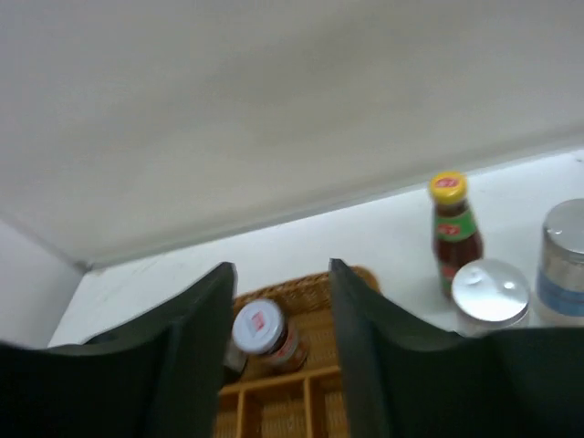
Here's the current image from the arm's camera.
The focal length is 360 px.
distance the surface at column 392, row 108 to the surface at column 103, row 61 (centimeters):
39.9
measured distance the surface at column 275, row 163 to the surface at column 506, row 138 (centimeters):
36.3
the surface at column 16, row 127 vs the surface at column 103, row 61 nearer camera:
surface at column 103, row 61
